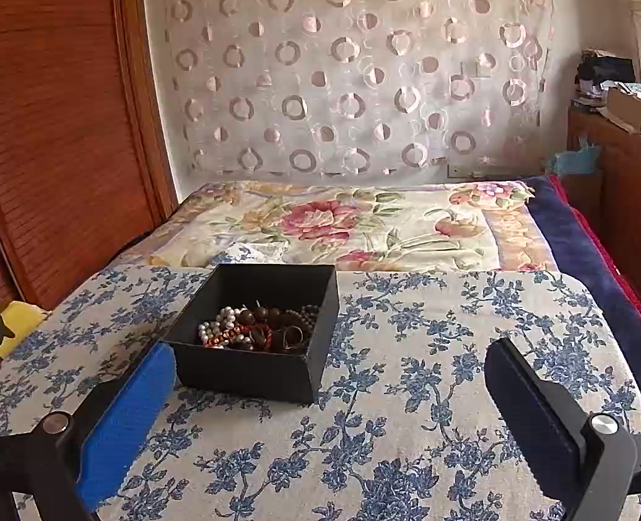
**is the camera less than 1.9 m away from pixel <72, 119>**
Yes.

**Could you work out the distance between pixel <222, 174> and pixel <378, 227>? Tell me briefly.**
Pixel <222, 174> and pixel <378, 227> are 1.46 m apart.

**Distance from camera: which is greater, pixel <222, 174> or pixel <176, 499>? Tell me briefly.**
Between pixel <222, 174> and pixel <176, 499>, the greater distance from the camera belongs to pixel <222, 174>.

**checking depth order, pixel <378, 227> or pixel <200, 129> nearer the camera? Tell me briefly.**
Between pixel <378, 227> and pixel <200, 129>, the lens is nearest to pixel <378, 227>.

